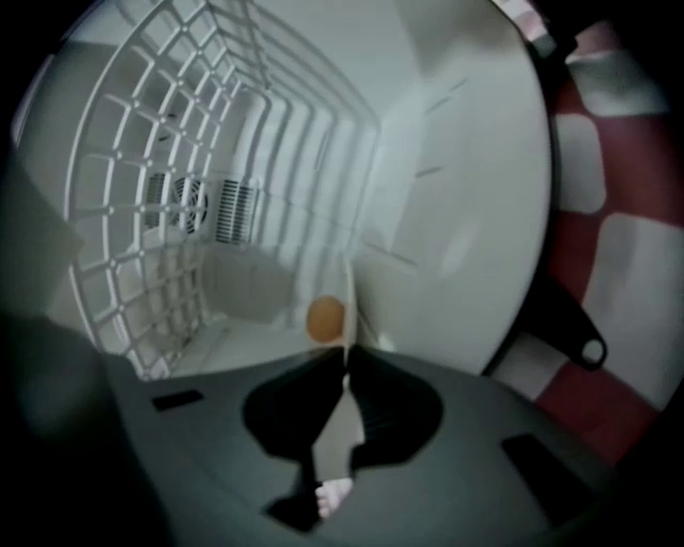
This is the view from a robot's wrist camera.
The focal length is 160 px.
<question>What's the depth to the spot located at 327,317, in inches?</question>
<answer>The spot located at 327,317 has a depth from the camera of 5.8 inches.</answer>
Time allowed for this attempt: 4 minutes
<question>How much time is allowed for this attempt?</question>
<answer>The attempt is allowed 4 minutes.</answer>
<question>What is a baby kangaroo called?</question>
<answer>A joey</answer>
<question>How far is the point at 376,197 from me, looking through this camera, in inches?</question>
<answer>The range from the camera to the point at 376,197 is 6.8 inches.</answer>
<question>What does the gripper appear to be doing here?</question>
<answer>It seems to be reaching into a white container to pick up or put down a round object.</answer>
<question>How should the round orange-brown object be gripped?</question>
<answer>Close the jaws gently around its middle, as it may be fragile or roll away.</answer>
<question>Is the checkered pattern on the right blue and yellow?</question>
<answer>No, it's red and white.</answer>
